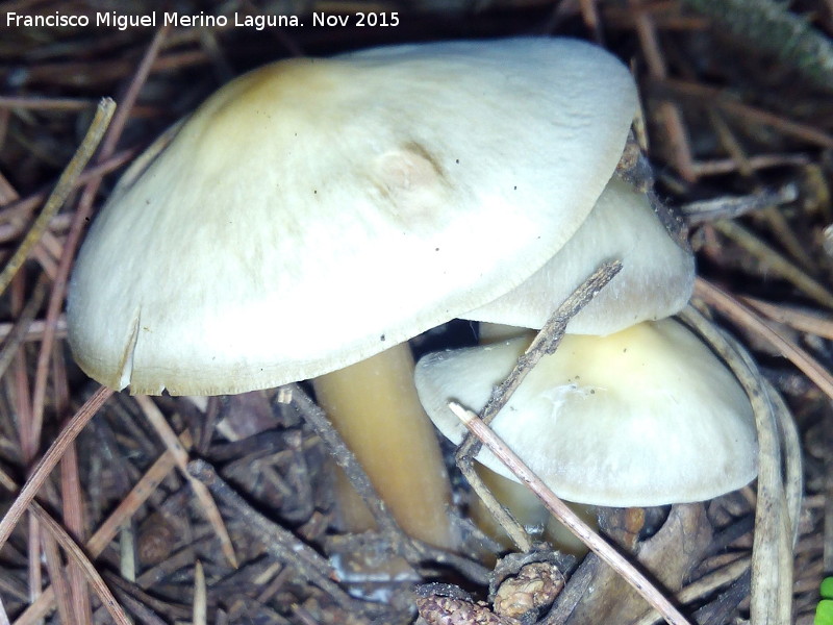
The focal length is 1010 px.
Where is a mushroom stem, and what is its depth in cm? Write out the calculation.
Position in the image: (392, 441)
Endpoints: (356, 364), (442, 547)
Size in pixels = sqrt((442 - 356)^2 + (547 - 364)^2) = 202 px
Actual size ≈ 2.3 cm
Depth = focal length * actual size / size in pixels = 1010 * 2.3 / 202 = 11.5 cm
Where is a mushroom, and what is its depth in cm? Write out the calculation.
Position in the image: (343, 217)
Endpoints: (72, 338), (634, 88)
Size in pixels = sqrt((634 - 72)^2 + (338 - 88)^2) = 615 px
Actual size ≈ 5.5 cm
Depth = focal length * actual size / size in pixels = 1010 * 5.5 / 615 = 9.0 cm
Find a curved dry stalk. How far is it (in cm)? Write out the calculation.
Position in the image: (515, 379)
Endpoints: (482, 500), (605, 263)
Size in pixels = sqrt((605 - 482)^2 + (500 - 263)^2) = 267 px
Actual size ≈ 2.6 cm
Depth = focal length * actual size / size in pixels = 1010 * 2.6 / 267 = 9.8 cm
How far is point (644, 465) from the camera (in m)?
0.098
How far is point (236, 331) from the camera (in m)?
0.086
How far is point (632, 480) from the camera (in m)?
0.097
